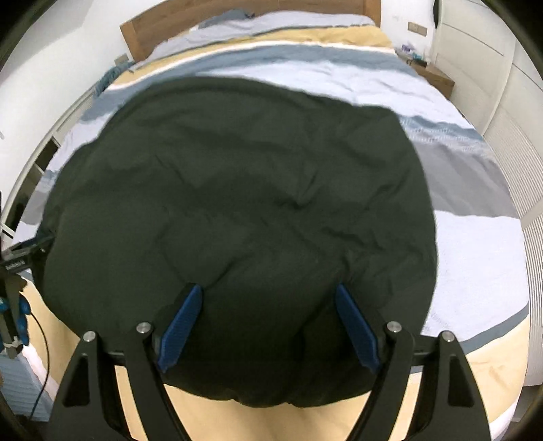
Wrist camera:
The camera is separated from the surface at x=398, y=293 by 0.11 metres.
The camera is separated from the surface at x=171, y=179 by 0.15 metres.
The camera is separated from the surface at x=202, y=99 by 0.16 metres.
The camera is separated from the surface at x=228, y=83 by 0.17 metres.
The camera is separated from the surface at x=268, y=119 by 0.17 metres.
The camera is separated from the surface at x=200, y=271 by 0.12 metres.
